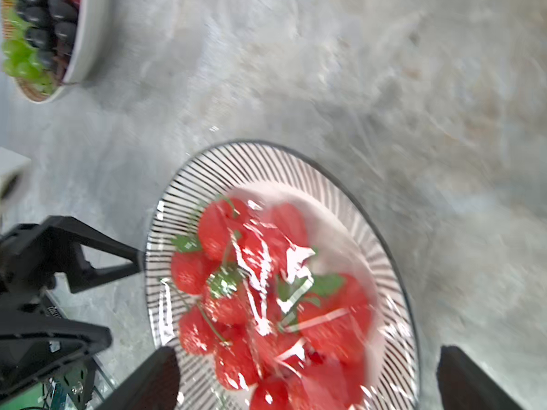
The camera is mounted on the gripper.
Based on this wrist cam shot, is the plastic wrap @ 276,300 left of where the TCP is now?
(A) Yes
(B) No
A
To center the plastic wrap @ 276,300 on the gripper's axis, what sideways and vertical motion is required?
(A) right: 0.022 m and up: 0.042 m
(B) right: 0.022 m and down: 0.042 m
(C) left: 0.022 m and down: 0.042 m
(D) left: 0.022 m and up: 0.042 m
C
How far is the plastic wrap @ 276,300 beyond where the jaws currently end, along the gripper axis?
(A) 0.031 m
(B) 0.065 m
B
